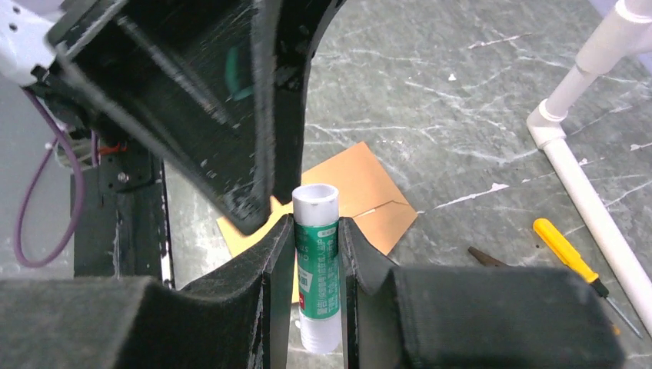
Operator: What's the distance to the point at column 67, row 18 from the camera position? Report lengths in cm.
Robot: approx. 9.8 cm
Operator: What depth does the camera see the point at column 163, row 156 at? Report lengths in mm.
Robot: approx. 114 mm
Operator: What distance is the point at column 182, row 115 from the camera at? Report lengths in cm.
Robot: approx. 11.5 cm
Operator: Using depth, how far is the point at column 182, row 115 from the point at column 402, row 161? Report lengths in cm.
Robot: approx. 36.1 cm
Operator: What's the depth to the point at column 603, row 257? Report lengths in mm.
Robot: approx. 382 mm
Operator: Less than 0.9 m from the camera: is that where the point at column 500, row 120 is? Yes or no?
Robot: yes
